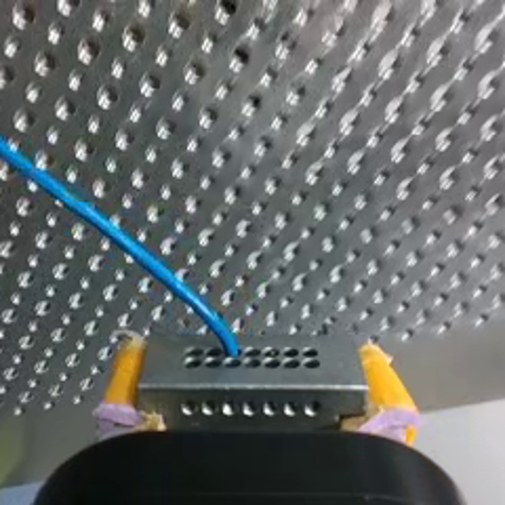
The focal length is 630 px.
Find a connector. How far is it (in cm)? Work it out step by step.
Location: (251, 405)
Edges: (139, 382), (365, 382)
Apparent size = 365 - 139 = 226 px
Actual size ≈ 4.2 cm
Depth = focal length × actual size / apparent size = 630 × 4.2 / 226 = 11.7 cm
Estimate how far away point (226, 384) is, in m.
0.118
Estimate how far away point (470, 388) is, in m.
0.380
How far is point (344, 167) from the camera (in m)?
0.297
